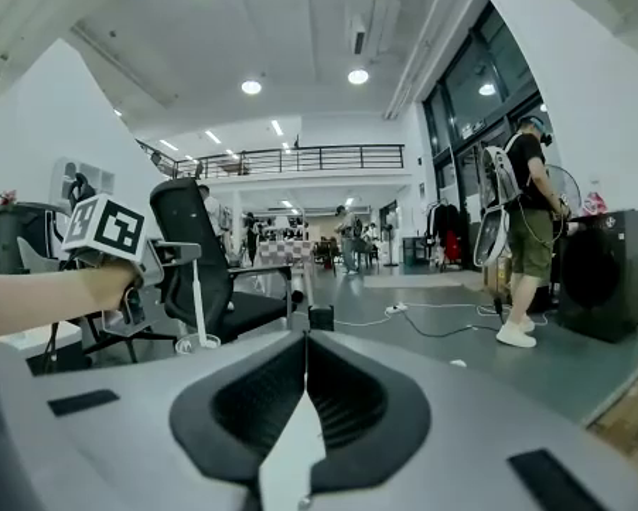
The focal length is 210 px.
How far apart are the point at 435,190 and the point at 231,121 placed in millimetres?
6414

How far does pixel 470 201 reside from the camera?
3.778 metres

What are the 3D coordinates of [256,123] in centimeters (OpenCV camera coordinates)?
(-203.3, -428.1, 598.8)

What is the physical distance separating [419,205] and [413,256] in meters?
1.402

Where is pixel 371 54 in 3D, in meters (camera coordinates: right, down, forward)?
(1.371, -4.801, 3.780)

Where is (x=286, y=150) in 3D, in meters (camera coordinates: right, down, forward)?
(-1.004, -3.255, 6.090)

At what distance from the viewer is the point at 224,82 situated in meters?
4.599

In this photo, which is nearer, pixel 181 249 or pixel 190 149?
pixel 181 249

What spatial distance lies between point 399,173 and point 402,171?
3.92 inches

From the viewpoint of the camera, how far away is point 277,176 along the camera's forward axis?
5834 millimetres

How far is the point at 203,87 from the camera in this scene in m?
4.600

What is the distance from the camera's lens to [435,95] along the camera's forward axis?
14.010 feet

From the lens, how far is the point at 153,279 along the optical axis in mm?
220

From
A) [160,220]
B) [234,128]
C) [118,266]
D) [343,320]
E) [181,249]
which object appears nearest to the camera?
[118,266]

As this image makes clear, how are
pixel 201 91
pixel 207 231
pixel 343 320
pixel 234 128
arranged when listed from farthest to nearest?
pixel 234 128, pixel 201 91, pixel 343 320, pixel 207 231

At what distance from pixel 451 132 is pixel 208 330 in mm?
5624

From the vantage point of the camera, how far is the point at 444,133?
432.5 cm

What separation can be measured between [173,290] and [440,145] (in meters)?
6.058

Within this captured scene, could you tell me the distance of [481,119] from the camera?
2924 mm

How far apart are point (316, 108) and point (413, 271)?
17.560ft

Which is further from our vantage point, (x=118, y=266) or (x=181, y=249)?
(x=181, y=249)

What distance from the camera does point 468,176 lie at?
12.183 feet

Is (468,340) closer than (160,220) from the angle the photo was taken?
No
